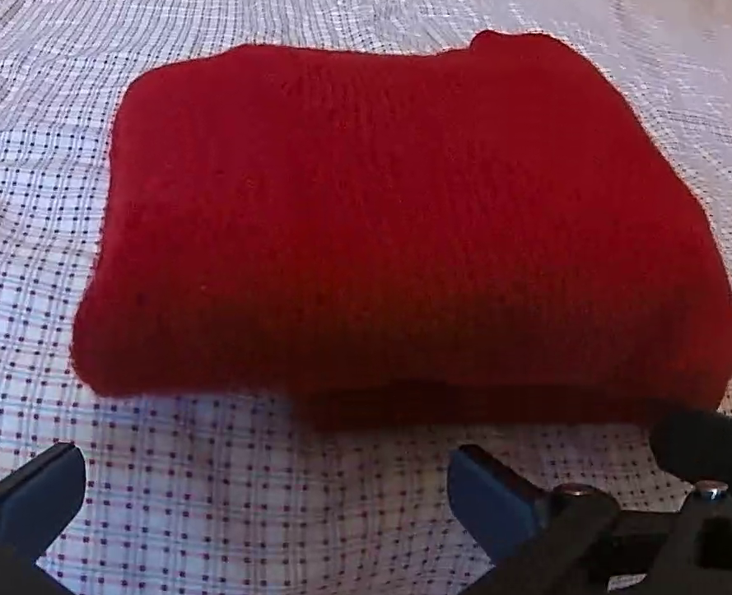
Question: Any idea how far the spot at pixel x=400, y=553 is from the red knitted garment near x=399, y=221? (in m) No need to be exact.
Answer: 0.10 m

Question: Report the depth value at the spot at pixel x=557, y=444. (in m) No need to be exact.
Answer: 0.21 m

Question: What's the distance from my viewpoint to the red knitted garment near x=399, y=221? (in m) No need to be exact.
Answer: 0.18 m

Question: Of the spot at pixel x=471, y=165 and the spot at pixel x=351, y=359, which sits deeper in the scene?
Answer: the spot at pixel x=471, y=165

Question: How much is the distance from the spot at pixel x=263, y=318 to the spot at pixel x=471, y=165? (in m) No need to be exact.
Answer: 0.09 m

